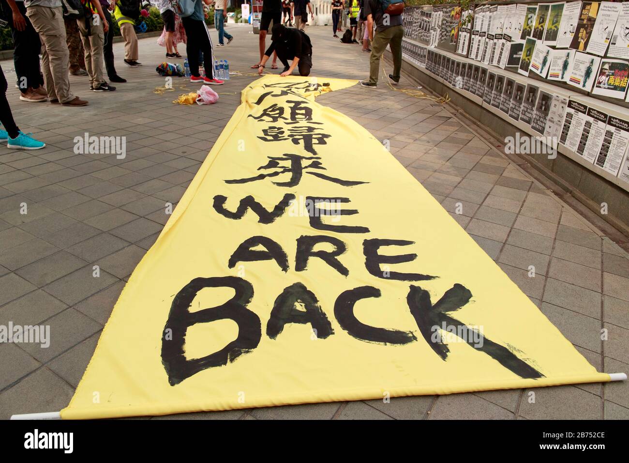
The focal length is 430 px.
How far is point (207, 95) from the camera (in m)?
6.188
